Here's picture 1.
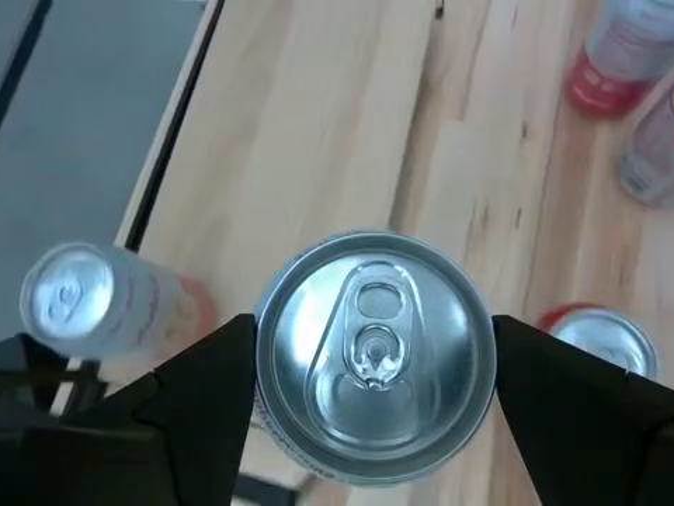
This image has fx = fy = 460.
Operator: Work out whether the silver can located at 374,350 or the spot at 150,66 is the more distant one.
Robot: Ranking the silver can located at 374,350 and the spot at 150,66 by depth, the farther comes out as the spot at 150,66.
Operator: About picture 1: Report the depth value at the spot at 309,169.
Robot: The depth of the spot at 309,169 is 37.1 cm.
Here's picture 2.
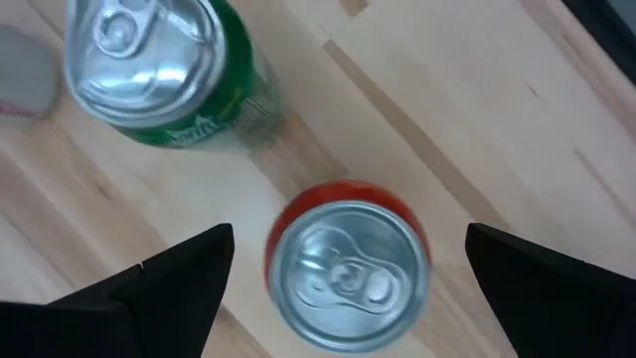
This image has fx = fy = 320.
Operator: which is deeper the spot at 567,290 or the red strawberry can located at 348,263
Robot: In terms of distance to the camera, between the spot at 567,290 and the red strawberry can located at 348,263 the larger belongs to the red strawberry can located at 348,263.
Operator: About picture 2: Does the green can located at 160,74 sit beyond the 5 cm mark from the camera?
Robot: yes
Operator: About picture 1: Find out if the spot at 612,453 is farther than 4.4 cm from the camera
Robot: yes
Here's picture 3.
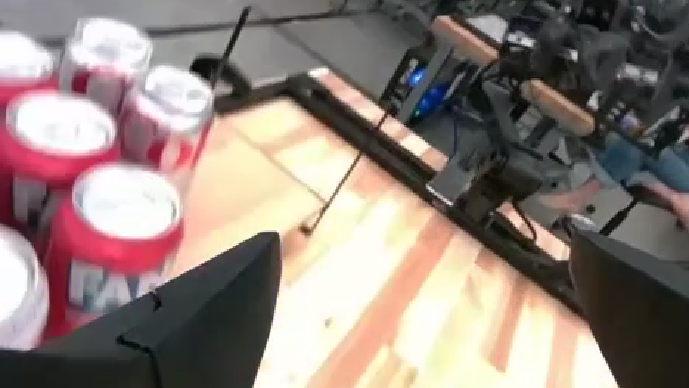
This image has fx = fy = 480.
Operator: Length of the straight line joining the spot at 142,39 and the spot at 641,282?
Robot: The Euclidean distance from the spot at 142,39 to the spot at 641,282 measures 40.6 cm.
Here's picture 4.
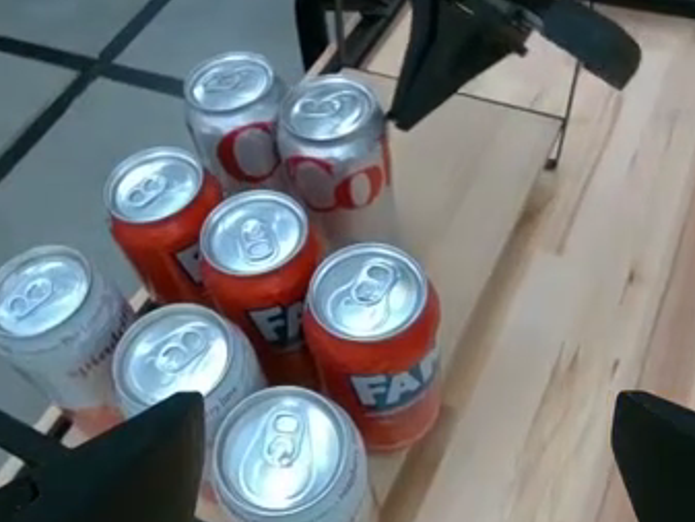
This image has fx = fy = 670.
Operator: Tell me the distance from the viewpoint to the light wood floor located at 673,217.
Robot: From where the picture was taken, the light wood floor located at 673,217 is about 52.1 cm away.
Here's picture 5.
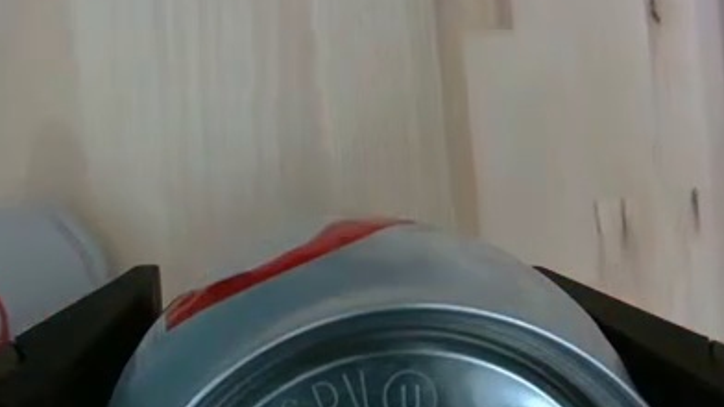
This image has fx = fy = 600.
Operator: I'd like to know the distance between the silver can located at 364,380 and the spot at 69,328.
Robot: The spot at 69,328 lies at a distance from the silver can located at 364,380 of about 3.9 cm.
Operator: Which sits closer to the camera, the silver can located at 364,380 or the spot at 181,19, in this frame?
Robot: Between the spot at 181,19 and the silver can located at 364,380, the nearer to the camera turns out to be the silver can located at 364,380.
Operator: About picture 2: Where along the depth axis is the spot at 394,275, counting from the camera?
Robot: The camera is separated from the spot at 394,275 by 10.4 cm.
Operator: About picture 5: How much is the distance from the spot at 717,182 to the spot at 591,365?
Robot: The 3D distance between the spot at 717,182 and the spot at 591,365 comes to 20.1 cm.
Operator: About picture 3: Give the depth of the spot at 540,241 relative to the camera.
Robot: Seen from the camera, the spot at 540,241 lies at a depth of 81.6 cm.
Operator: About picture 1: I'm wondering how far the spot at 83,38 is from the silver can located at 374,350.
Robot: In the real scene, the silver can located at 374,350 and the spot at 83,38 are separated by 193.4 cm, point to point.
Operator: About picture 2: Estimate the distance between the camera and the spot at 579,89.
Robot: The distance from the camera to the spot at 579,89 comes out to 21.6 cm.
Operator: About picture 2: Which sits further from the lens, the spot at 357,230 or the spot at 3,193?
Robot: Of the pair the spot at 3,193 and the spot at 357,230, the one farther out is the spot at 3,193.
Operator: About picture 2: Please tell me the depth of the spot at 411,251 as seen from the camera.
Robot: By my estimate, the spot at 411,251 is 10.4 cm from the camera.
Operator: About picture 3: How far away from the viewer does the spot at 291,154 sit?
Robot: The range from the camera to the spot at 291,154 is 68.2 cm.
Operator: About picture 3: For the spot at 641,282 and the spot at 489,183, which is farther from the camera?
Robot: Checking the spot at 641,282 against the spot at 489,183, the farther from the camera turns out to be the spot at 489,183.
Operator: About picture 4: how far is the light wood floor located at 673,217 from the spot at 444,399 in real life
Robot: Straight-line distance, the spot at 444,399 to the light wood floor located at 673,217: 23.8 cm.
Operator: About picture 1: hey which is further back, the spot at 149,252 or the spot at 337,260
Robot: Comparing how far the spot at 149,252 and the spot at 337,260 are from the camera, the farther is the spot at 149,252.
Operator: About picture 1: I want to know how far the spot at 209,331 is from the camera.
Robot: The estimated depth of the spot at 209,331 from the camera is 33.9 cm.
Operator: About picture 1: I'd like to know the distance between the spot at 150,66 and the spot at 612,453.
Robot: A straight line from the spot at 150,66 to the spot at 612,453 would be 173.9 cm long.
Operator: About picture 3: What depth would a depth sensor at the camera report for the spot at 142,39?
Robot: The spot at 142,39 is at a depth of 39.4 cm.
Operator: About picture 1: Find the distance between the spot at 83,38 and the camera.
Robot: The spot at 83,38 lies at roughly 161.3 cm from the camera.
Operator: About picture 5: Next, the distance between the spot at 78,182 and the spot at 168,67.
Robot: Between the spot at 78,182 and the spot at 168,67, the distance is 5.4 cm.
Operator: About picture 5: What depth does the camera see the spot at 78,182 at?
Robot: The spot at 78,182 sits 20.8 cm from the camera.
